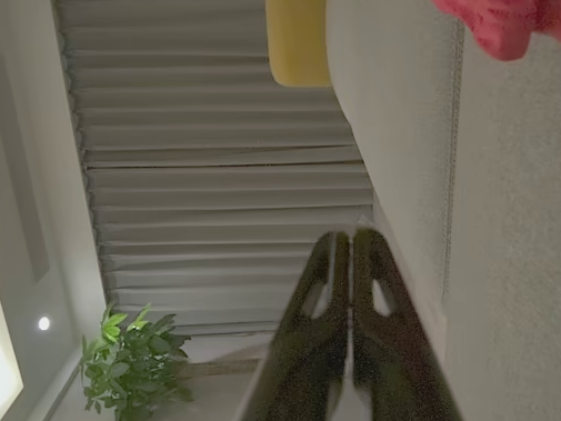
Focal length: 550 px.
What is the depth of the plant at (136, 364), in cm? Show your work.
Actual size: about 71.4 cm
Opposite edges: (85, 406), (175, 333)
Apparent size = sqrt((175 - 85)^2 + (406 - 333)^2) = 116 px
Depth = focal length * actual size / apparent size = 550 * 71.4 / 116 = 338.5 cm
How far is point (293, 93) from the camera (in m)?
3.73
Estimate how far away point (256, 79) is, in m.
3.68
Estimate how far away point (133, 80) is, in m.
3.63
